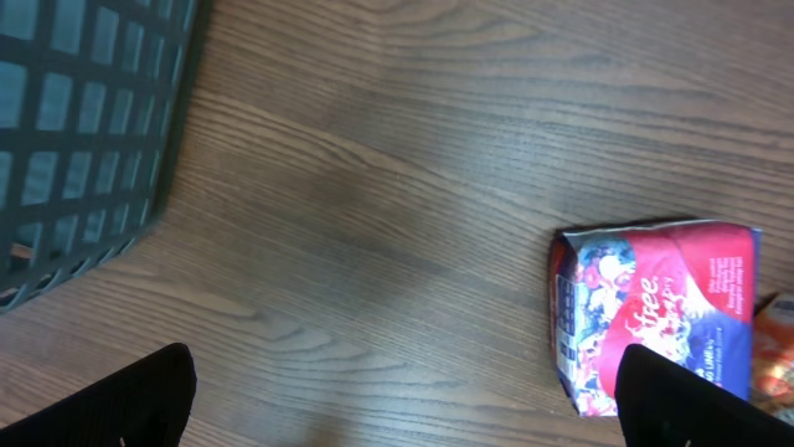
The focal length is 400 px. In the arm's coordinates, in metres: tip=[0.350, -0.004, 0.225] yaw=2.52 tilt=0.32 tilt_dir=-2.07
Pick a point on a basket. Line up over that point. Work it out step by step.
Basket: at (101, 55)
Where the gripper would land: (408, 227)
Offset right in the picture ≈ -0.152 m
Offset up in the picture ≈ 0.103 m
Picture right, in the arm's axes = (cos(yaw), sin(yaw)) = (cos(2.52), sin(2.52)) = (-0.813, 0.582)
Picture up, in the arm's axes = (-sin(yaw), cos(yaw)) = (-0.582, -0.813)
Move = offset right × picture right + offset up × picture up = -0.152 × (-0.813, 0.582) + 0.103 × (-0.582, -0.813) = (0.064, -0.172) m
Goal = tip + move = (0.350, -0.004) + (0.064, -0.172) = (0.414, -0.176) m
Distance to move = √(0.064² + (-0.172)²) = 0.184 m
Lined up to begin with (within 0.02 m)? 0.184 ≥ 0.02, so no
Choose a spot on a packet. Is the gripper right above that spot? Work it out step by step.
Packet: at (651, 283)
Where the gripper would land: (408, 227)
Offset right in the picture ≈ 0.162 m
Offset up in the picture ≈ -0.027 m
Picture right, in the arm's axes = (cos(yaw), sin(yaw)) = (cos(2.52), sin(2.52)) = (-0.813, 0.582)
Picture up, in the arm's axes = (-sin(yaw), cos(yaw)) = (-0.582, -0.813)
Move = offset right × picture right + offset up × picture up = 0.162 × (-0.813, 0.582) + (-0.027) × (-0.582, -0.813) = (-0.116, 0.116) m
Goal = tip + move = (0.350, -0.004) + (-0.116, 0.116) = (0.234, 0.112) m
Distance to move = √((-0.116)² + 0.116²) = 0.164 m
Lined up (within 0.02 m)? 0.164 ≥ 0.02, so no
